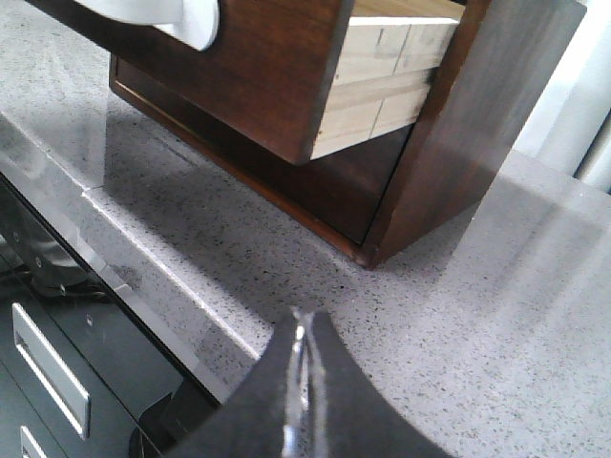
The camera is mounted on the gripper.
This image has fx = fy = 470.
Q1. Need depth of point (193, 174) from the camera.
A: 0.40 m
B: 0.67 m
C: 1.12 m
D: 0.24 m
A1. A

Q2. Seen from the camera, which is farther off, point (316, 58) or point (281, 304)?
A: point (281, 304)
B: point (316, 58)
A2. A

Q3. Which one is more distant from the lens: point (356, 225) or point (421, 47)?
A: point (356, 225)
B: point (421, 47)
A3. A

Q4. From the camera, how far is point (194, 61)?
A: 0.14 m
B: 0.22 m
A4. B

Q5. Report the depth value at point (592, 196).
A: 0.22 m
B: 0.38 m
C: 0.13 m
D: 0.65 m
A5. D

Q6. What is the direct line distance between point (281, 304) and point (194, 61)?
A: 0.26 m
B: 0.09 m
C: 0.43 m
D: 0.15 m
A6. D

